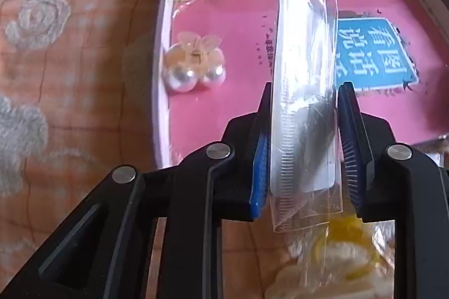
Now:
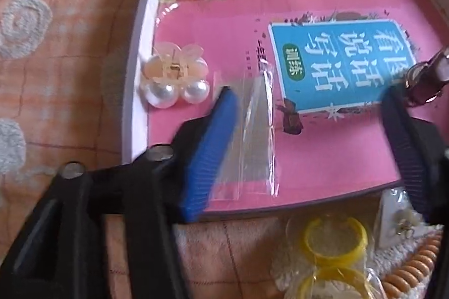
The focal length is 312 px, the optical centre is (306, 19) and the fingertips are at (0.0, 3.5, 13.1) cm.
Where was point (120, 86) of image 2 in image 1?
[142, 73]
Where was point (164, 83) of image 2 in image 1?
[186, 69]
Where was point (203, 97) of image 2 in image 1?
[220, 81]
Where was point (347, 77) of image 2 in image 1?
[346, 66]
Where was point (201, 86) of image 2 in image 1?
[218, 71]
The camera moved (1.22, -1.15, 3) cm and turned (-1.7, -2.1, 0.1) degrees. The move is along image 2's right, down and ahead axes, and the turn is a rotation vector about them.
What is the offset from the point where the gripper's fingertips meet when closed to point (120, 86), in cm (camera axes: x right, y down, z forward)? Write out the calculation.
Match in image 1: (142, 73)
Lens distortion: too large to triangulate
Estimated depth: about 18.6 cm
Right of the camera: about -13.0 cm
Down from the camera: about 4.7 cm
From the fingertips = (right, down, depth) - fingertips = (-13.0, 4.7, 18.6) - (0.0, 3.5, 13.1) = (-13.0, 1.2, 5.5) cm
If I closed now, would that point be between the fingertips? no
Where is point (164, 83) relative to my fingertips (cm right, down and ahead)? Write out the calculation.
Match in image 1: (186, 69)
Lens distortion: too large to triangulate
Estimated depth: about 17.5 cm
Right of the camera: about -8.8 cm
Down from the camera: about 4.0 cm
From the fingertips = (right, down, depth) - fingertips = (-8.8, 4.0, 17.5) - (0.0, 3.5, 13.1) = (-8.8, 0.5, 4.4) cm
If I closed now, would that point be between the fingertips? no
